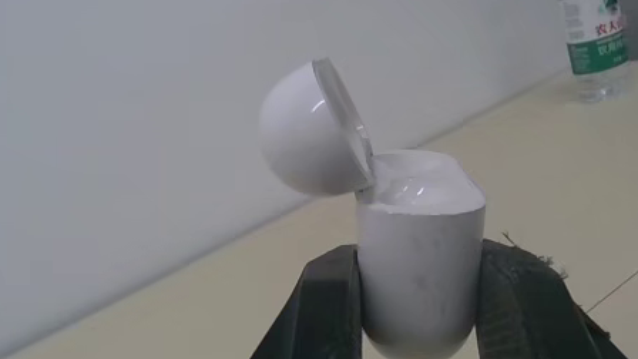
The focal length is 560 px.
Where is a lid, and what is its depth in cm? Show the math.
Pixel: (316, 147)
Endpoints: (283, 79), (340, 193)
Apparent span = sqrt((340 - 283)^2 + (193 - 79)^2) = 127 px
Physical span: about 1.9 cm
Depth = focal length * physical span / apparent span = 560 * 1.9 / 127 = 8.4 cm
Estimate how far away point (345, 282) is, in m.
0.079
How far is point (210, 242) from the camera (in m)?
0.646
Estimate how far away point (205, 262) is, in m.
0.618
